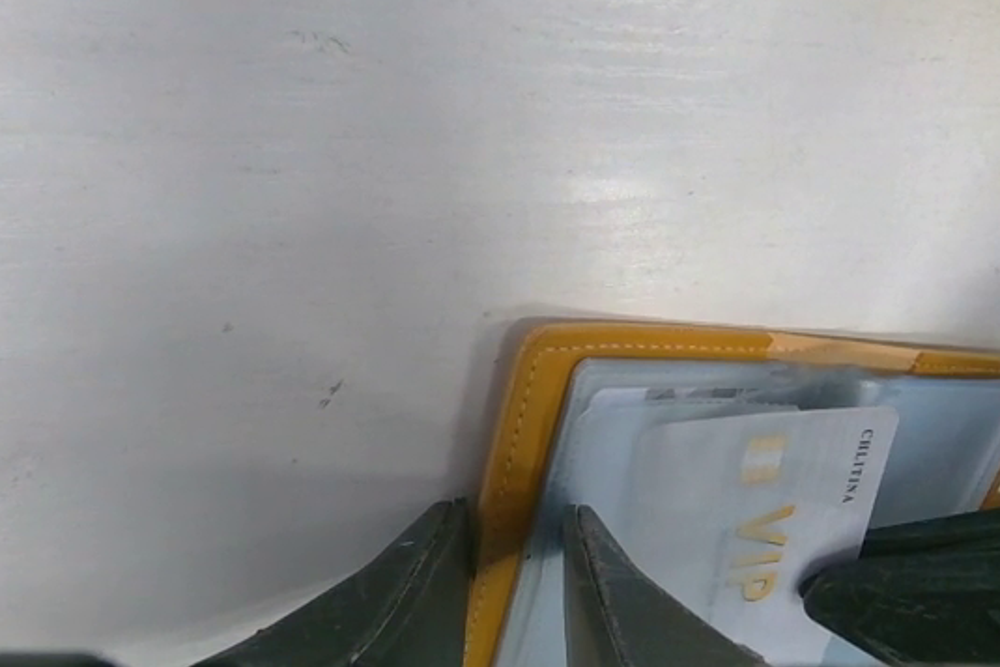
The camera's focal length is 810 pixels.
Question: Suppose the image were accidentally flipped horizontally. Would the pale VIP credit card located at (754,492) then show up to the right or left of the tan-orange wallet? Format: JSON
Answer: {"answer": "left"}

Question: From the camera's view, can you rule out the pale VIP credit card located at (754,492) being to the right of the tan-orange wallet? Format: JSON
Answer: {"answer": "no"}

